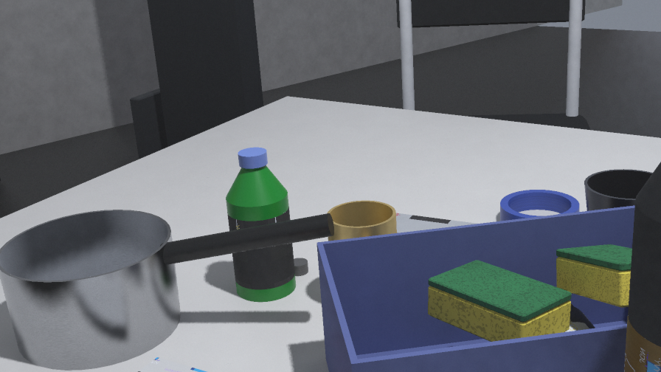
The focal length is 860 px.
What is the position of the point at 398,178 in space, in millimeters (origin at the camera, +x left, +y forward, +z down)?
(-98, 1233, -10)

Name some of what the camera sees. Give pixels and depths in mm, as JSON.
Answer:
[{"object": "sponge", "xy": [497, 302], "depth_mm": 659}, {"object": "bottle", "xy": [255, 209], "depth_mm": 876}, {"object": "pot", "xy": [118, 297], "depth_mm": 798}, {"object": "cap", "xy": [300, 266], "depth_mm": 962}]

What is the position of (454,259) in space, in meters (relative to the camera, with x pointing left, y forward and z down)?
(-0.112, 0.778, 0.067)

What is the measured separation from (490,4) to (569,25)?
0.602 ft

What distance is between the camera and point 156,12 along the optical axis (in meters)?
2.548

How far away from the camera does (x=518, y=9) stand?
1934 millimetres

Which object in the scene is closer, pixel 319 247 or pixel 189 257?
pixel 319 247

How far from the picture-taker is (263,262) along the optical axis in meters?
0.898

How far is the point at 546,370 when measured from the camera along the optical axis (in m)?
0.596

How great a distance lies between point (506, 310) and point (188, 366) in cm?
30.1

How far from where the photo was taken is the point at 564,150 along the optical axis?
1.301m

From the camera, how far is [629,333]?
1.754 ft

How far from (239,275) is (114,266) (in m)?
0.148

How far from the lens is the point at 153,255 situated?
0.819 meters

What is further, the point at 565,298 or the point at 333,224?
the point at 333,224

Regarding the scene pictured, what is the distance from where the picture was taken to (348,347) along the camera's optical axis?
59.3 centimetres

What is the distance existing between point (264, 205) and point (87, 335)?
0.700 ft

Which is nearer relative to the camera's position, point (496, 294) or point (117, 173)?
point (496, 294)
